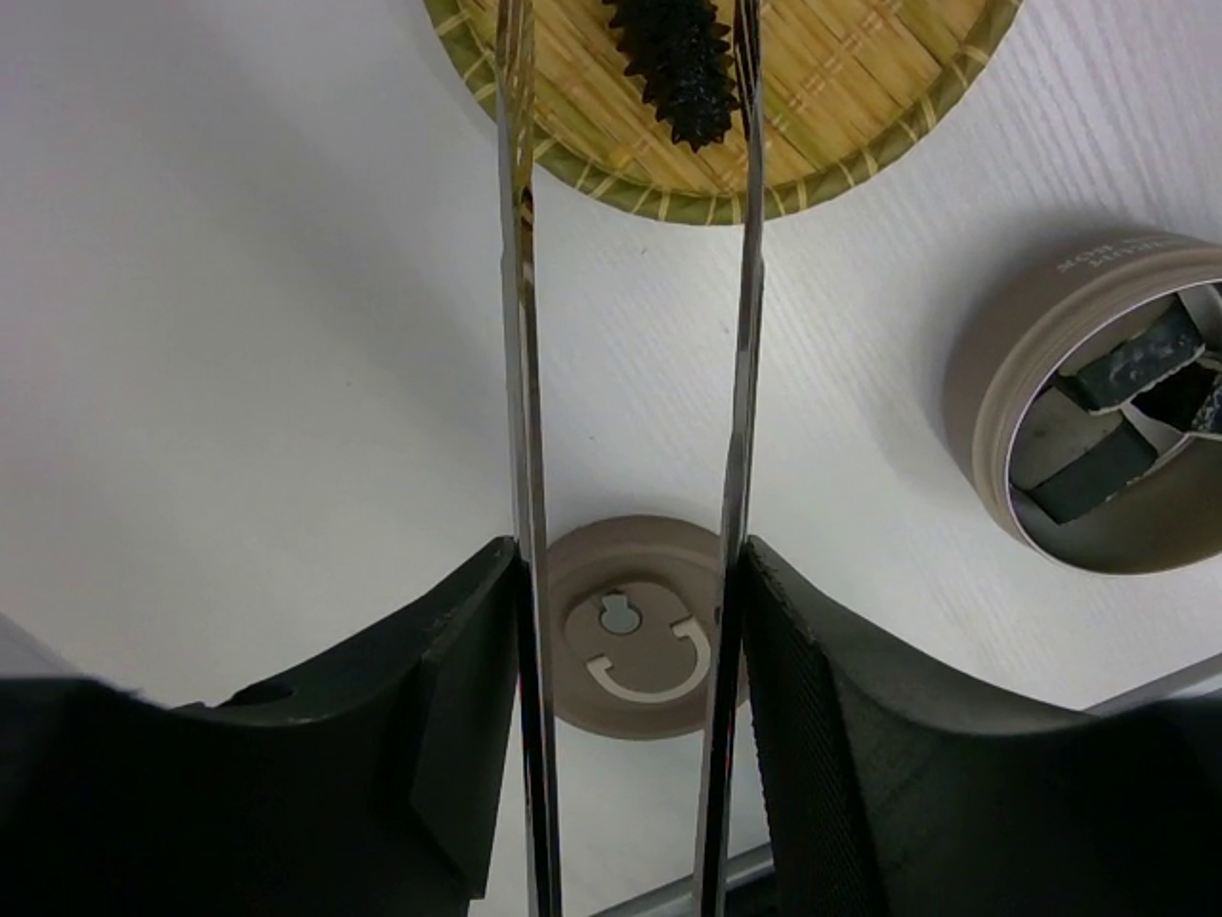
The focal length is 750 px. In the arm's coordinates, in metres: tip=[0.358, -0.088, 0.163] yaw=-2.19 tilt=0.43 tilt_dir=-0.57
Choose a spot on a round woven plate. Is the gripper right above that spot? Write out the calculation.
Round woven plate: pixel (863, 75)
Where the gripper would land: (638, 344)
Error right in the image ≈ 0.070 m
Error up in the image ≈ 0.090 m
Image right, in the arm's axes = (cos(yaw), sin(yaw)) = (cos(-2.19), sin(-2.19)) = (-0.580, -0.814)
Image up, in the arm's axes = (-sin(yaw), cos(yaw)) = (0.814, -0.580)
Move = error right * image right + error up * image up = 0.070 * (-0.580, -0.814) + 0.090 * (0.814, -0.580) = (0.033, -0.109) m
Goal = tip + move = (0.358, -0.088) + (0.033, -0.109) = (0.391, -0.197) m
Length of the move = sqrt(0.033^2 + (-0.109)^2) = 0.114 m
Lined up (within 0.02 m)? 0.114 >= 0.02, so no
